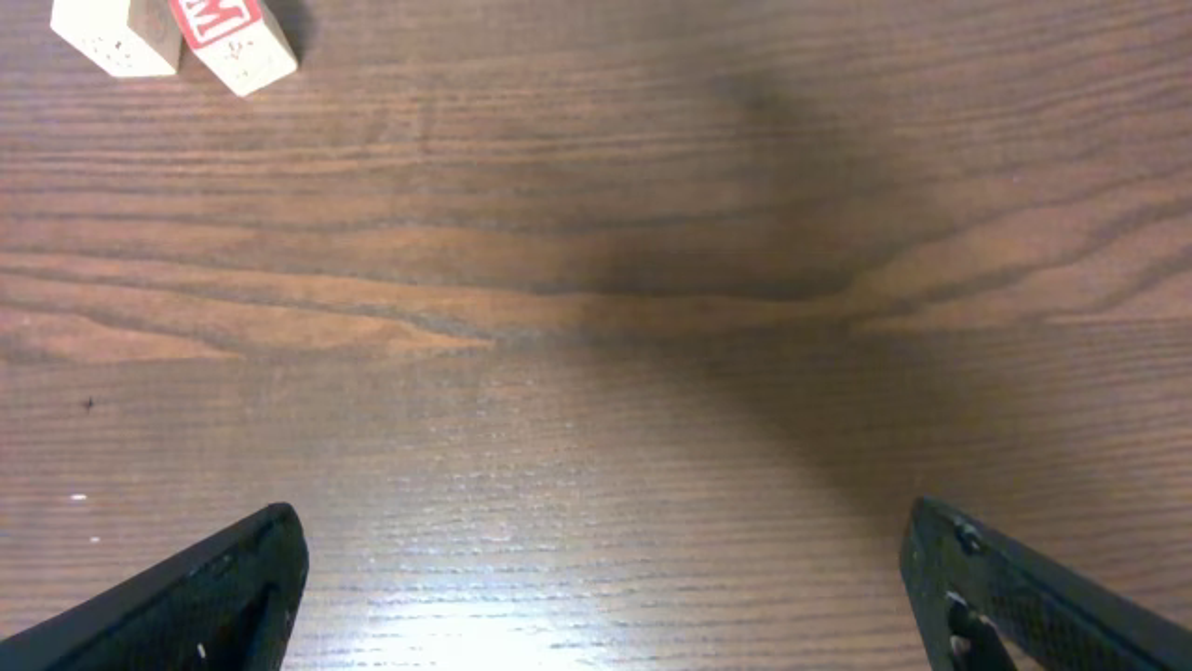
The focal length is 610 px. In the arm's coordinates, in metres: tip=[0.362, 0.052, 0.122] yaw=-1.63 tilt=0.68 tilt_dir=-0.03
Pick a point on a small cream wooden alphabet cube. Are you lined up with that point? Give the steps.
Small cream wooden alphabet cube: at (121, 30)
Where the gripper would land if it went straight down: (601, 515)
Error right in the picture ≈ -0.192 m
Error up in the picture ≈ 0.186 m
Picture right, in the arm's axes = (cos(yaw), sin(yaw)) = (cos(-1.63), sin(-1.63)) = (-0.059, -0.998)
Picture up, in the arm's axes = (-sin(yaw), cos(yaw)) = (0.998, -0.059)
Move = error right * picture right + error up * picture up = -0.192 * (-0.059, -0.998) + 0.186 * (0.998, -0.059) = (0.197, 0.181) m
New position = tip + move = (0.362, 0.052) + (0.197, 0.181) = (0.559, 0.233) m
Distance to move = sqrt(0.197^2 + 0.181^2) = 0.268 m
Lined up (within 0.02 m)? 0.268 >= 0.02, so no
